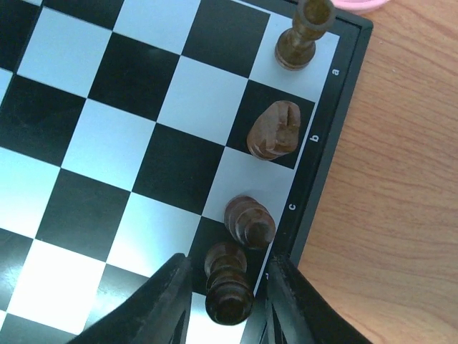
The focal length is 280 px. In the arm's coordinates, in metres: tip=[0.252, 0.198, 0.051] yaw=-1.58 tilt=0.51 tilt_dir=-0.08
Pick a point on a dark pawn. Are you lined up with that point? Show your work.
Dark pawn: pixel (230, 300)
Going straight down, the gripper lands at: (232, 271)
Offset right in the picture ≈ -0.002 m
Offset up in the picture ≈ -0.001 m
Picture right, in the arm's axes = (cos(yaw), sin(yaw)) = (cos(-1.58), sin(-1.58)) = (-0.009, -1.000)
Picture up, in the arm's axes = (-sin(yaw), cos(yaw)) = (1.000, -0.009)
Move = offset right × picture right + offset up × picture up = -0.002 × (-0.009, -1.000) + (-0.001) × (1.000, -0.009) = (-0.001, 0.002) m
New position = tip + move = (0.252, 0.198) + (-0.001, 0.002) = (0.251, 0.200) m
Distance to move = √((-0.001)² + 0.002²) = 0.002 m
Lined up (within 0.02 m)? 0.002 < 0.02, so yes
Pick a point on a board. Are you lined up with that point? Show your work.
Board: pixel (132, 99)
Going straight down, the gripper lands at: (232, 271)
Offset right in the picture ≈ -0.043 m
Offset up in the picture ≈ 0.066 m
Picture right, in the arm's axes = (cos(yaw), sin(yaw)) = (cos(-1.58), sin(-1.58)) = (-0.009, -1.000)
Picture up, in the arm's axes = (-sin(yaw), cos(yaw)) = (1.000, -0.009)
Move = offset right × picture right + offset up × picture up = -0.043 × (-0.009, -1.000) + 0.066 × (1.000, -0.009) = (0.066, 0.042) m
New position = tip + move = (0.252, 0.198) + (0.066, 0.042) = (0.318, 0.240) m
Distance to move = √(0.066² + 0.042²) = 0.078 m
Lined up (within 0.02 m)? 0.078 ≥ 0.02, so no
